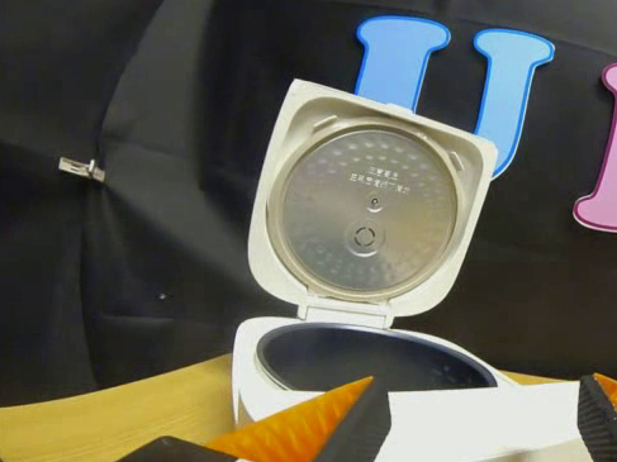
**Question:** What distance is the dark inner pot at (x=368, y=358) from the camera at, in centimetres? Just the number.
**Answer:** 38.0

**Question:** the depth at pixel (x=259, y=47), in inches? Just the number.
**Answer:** 28.2

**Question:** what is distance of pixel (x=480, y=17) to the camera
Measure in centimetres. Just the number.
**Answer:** 52.8

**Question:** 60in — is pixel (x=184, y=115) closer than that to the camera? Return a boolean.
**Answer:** True

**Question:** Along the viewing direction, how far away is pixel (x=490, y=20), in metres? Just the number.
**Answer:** 0.521

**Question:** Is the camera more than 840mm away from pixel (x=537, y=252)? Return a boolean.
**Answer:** False

